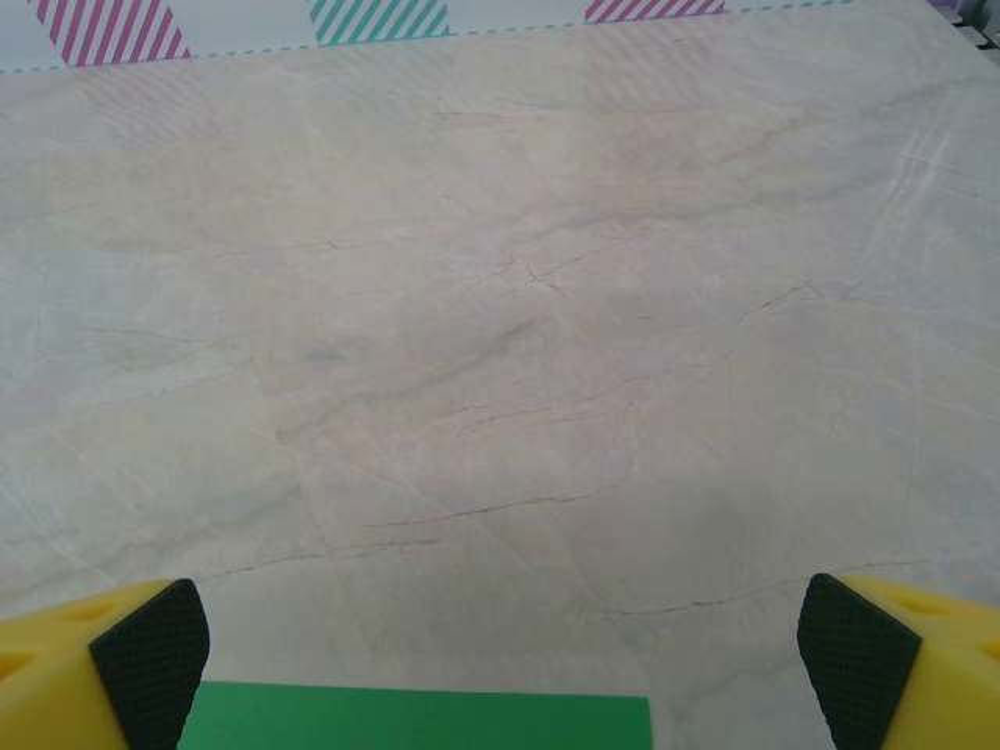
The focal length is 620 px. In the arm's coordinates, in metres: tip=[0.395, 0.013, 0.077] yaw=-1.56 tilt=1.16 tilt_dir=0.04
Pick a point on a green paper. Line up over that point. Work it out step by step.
Green paper: pixel (235, 714)
Spot straight below the gripper: (521, 710)
Offset right in the image ≈ -0.070 m
Offset up in the image ≈ 0.000 m
Image right, in the arm's axes = (cos(yaw), sin(yaw)) = (cos(-1.56), sin(-1.56)) = (0.011, -1.000)
Image up, in the arm's axes = (-sin(yaw), cos(yaw)) = (1.000, 0.011)
Move = offset right × image right + offset up × image up = -0.070 × (0.011, -1.000) + 0.000 × (1.000, 0.011) = (-0.001, 0.070) m
Goal = tip + move = (0.395, 0.013) + (-0.001, 0.070) = (0.394, 0.083) m
Distance to move = √((-0.001)² + 0.070²) = 0.070 m
Lined up before moving (within 0.02 m)? 0.070 ≥ 0.02, so no
